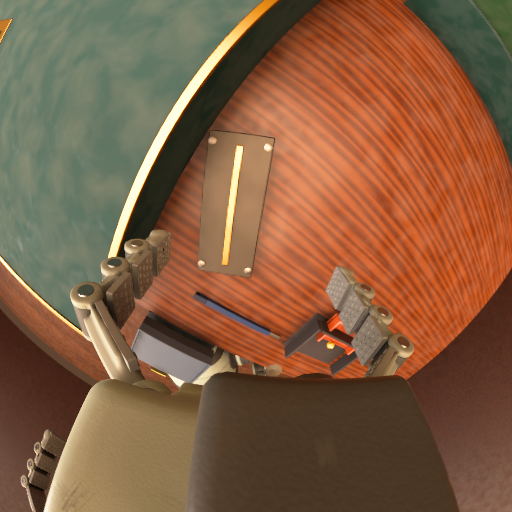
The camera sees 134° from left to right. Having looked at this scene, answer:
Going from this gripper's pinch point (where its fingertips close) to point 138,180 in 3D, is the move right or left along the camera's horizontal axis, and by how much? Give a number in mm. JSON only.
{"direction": "left", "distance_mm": 105}

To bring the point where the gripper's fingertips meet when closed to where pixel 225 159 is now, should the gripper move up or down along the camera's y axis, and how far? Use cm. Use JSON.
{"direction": "up", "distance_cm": 13.6}

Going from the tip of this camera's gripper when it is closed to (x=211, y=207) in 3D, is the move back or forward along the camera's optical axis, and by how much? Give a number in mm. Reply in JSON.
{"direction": "forward", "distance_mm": 159}

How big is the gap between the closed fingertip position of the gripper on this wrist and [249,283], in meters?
0.233

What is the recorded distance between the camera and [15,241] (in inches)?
8.06

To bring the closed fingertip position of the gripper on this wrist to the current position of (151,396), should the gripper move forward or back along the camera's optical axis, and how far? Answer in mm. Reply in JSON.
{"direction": "back", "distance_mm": 115}

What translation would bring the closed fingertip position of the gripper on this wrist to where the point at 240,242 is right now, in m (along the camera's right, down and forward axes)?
(-0.022, -0.025, 0.182)

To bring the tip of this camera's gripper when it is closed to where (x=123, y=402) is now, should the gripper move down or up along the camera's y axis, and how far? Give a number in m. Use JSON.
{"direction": "down", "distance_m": 0.023}

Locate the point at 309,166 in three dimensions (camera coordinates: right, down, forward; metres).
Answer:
(0.077, -0.128, 0.291)

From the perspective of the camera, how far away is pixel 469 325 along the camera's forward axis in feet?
3.915

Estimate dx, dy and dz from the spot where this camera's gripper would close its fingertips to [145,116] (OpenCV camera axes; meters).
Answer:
(-0.097, -0.129, 0.001)

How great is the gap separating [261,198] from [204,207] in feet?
0.274

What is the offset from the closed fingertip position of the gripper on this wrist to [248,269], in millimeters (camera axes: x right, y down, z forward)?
(-10, 17, 199)

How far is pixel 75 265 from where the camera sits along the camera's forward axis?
0.220m

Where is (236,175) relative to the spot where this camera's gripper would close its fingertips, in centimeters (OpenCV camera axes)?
(-2.5, -11.5, 13.7)

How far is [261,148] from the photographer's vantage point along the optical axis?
0.271 metres

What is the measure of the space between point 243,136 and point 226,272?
8.28 inches

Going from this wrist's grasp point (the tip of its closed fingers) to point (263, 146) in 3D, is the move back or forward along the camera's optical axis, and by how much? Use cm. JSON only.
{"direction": "forward", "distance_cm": 12.0}

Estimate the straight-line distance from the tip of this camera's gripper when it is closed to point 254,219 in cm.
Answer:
17.6

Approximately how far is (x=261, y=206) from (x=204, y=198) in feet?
0.272
